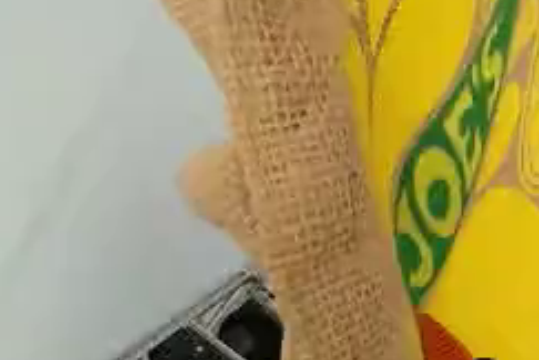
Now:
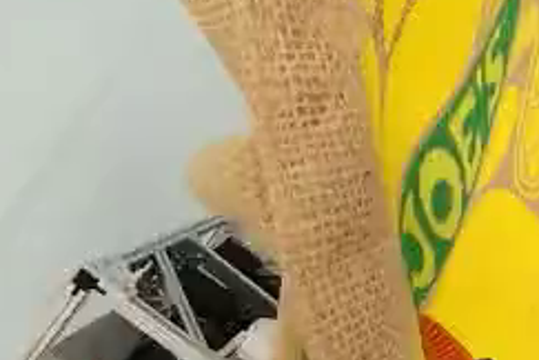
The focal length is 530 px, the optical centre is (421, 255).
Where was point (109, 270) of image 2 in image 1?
out of view
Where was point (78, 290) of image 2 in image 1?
out of view
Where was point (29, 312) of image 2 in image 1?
out of view
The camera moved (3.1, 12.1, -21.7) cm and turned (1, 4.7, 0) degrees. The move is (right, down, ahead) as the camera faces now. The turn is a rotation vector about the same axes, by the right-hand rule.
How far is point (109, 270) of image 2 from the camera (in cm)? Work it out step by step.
Match in image 1: out of view, so can't triangulate
Depth by eye ≈ 60.6 cm
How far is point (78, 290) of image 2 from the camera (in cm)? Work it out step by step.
Match in image 1: out of view, so can't triangulate
Depth by eye ≈ 58.9 cm
